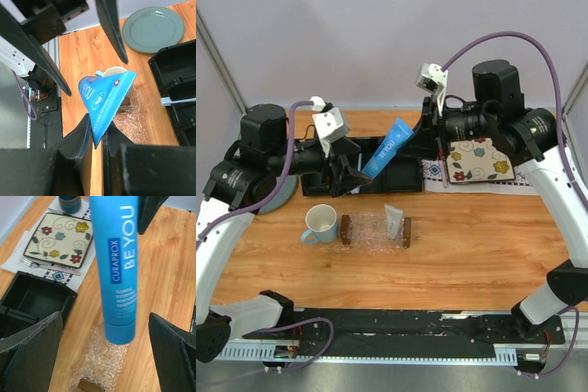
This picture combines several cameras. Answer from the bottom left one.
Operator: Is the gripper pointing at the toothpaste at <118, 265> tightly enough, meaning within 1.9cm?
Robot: no
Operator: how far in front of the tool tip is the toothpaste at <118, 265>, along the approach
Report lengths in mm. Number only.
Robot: 12
